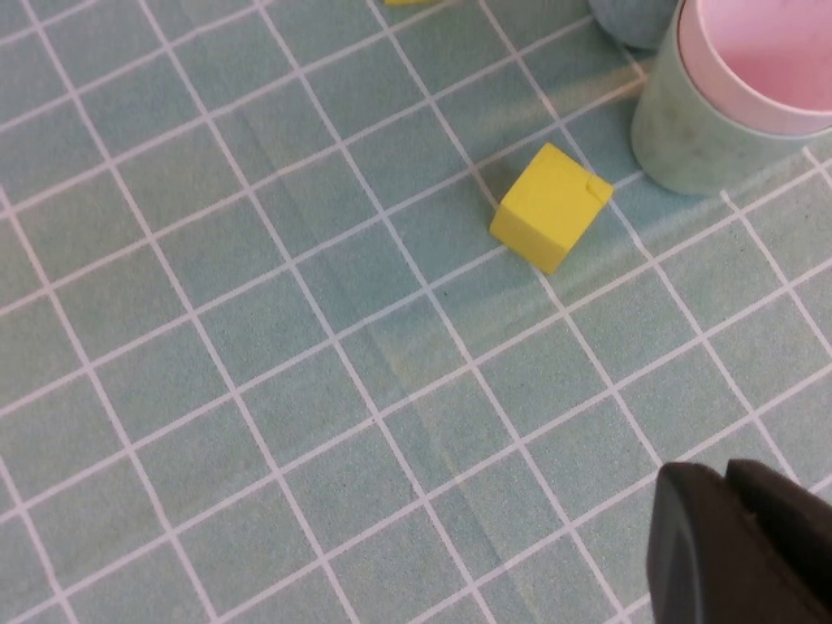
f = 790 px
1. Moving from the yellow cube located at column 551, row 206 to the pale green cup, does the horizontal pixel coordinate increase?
yes
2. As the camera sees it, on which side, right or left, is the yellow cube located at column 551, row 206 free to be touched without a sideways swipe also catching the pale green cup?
left
